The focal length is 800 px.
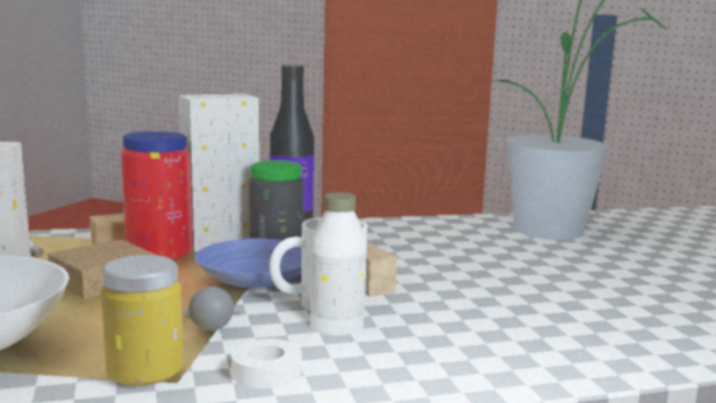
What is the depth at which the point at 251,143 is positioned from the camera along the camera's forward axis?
1.044 m

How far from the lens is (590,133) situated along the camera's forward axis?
7.518 feet

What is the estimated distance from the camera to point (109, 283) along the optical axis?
65.7 cm

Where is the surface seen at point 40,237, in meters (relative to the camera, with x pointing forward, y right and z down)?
(1.081, -0.411, 0.047)

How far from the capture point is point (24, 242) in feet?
2.890

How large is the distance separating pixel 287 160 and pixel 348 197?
1.026 ft

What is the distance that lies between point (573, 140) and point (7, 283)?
783 millimetres

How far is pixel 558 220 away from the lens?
1127 mm

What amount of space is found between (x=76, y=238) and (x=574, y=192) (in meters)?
0.676

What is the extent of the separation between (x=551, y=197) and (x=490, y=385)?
0.489 metres

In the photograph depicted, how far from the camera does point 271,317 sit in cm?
82.7

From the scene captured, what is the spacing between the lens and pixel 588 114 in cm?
229.6

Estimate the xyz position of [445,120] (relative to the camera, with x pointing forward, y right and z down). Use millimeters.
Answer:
(2198, 242, -221)

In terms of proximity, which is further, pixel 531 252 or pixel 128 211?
pixel 531 252

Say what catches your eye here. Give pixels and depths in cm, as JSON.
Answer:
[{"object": "jar", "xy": [157, 192], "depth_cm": 96.7}]

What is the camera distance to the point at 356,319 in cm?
79.0
